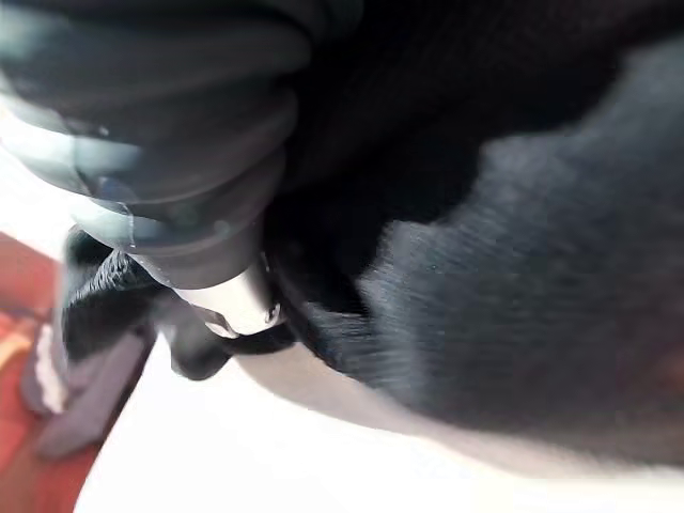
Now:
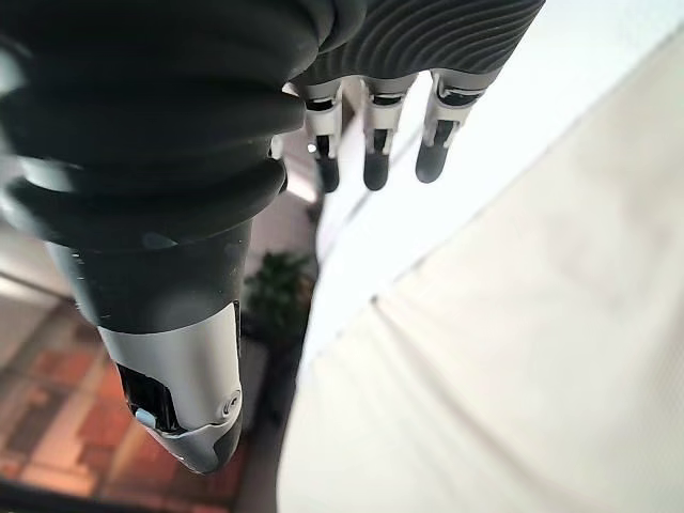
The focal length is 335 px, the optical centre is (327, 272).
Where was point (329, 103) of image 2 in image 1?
moved
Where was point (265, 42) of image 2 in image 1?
on the gripper
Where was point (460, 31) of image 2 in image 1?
moved
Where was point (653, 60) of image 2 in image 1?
out of view
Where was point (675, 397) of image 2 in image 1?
out of view
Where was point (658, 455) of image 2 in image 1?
out of view
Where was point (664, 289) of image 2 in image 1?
out of view
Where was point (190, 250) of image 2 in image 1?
on the gripper
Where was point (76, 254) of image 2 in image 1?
on the gripper
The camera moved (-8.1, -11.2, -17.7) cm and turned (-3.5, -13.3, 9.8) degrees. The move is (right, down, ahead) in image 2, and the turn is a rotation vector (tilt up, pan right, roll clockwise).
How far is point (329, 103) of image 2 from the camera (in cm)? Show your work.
Same point in image 1: it moved, so can't triangulate
Estimated depth ≈ 13.3 cm
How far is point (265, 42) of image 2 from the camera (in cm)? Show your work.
Same point in image 1: it moves with the camera, so can't triangulate
Estimated depth ≈ 5.2 cm
